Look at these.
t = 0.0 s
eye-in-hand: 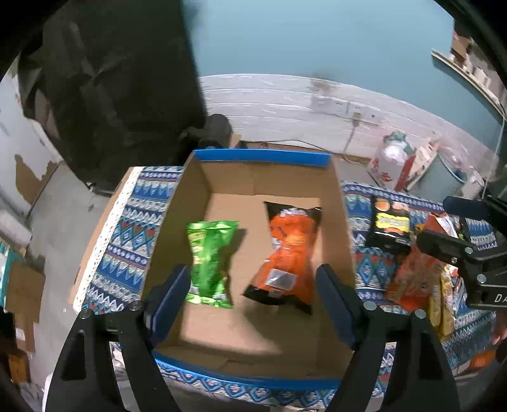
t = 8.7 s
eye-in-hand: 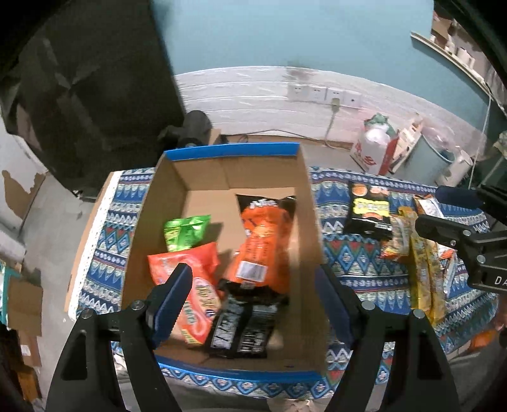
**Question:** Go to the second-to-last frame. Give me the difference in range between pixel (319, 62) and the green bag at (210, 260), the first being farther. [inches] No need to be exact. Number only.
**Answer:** 12

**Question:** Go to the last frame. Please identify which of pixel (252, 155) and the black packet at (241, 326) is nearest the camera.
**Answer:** black packet at (241, 326)

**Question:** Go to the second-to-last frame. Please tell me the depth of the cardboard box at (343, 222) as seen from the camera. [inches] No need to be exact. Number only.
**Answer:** 9

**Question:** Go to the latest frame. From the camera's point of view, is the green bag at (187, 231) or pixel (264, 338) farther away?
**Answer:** green bag at (187, 231)

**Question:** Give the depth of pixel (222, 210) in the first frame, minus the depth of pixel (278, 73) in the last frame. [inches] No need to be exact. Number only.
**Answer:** -11

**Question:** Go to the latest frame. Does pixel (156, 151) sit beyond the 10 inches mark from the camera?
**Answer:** yep

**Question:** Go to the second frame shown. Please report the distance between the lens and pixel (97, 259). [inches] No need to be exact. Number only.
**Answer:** 13

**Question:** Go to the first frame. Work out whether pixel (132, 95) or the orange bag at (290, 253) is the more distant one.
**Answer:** pixel (132, 95)

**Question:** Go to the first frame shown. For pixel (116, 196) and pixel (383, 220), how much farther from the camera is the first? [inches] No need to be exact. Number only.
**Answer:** 5

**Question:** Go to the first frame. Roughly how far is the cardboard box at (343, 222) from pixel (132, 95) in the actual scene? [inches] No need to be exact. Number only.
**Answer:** 24

